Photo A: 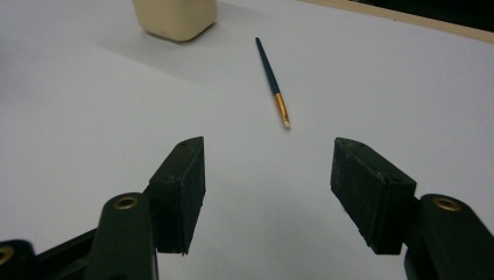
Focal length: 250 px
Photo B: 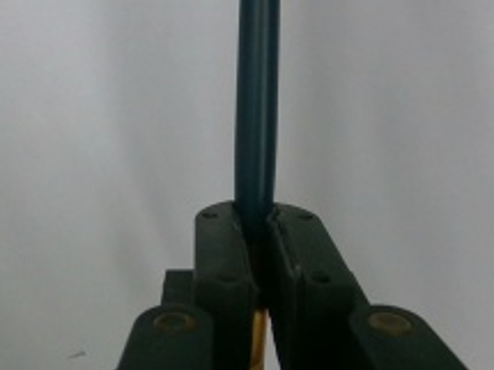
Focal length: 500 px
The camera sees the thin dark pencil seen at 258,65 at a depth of 8.7 cm.
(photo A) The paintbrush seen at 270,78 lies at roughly 26.1 cm from the camera.
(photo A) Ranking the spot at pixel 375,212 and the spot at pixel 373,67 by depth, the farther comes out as the spot at pixel 373,67.
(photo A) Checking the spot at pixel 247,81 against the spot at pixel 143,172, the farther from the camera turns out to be the spot at pixel 247,81.
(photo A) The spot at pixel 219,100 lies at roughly 24.7 cm from the camera.
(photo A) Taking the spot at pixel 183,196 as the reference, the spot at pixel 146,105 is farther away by 17.2 cm.
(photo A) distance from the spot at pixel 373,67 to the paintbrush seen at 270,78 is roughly 12.1 cm
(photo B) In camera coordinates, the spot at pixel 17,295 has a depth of 15.2 cm.
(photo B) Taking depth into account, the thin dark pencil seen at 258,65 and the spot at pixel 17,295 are 11.4 cm apart.
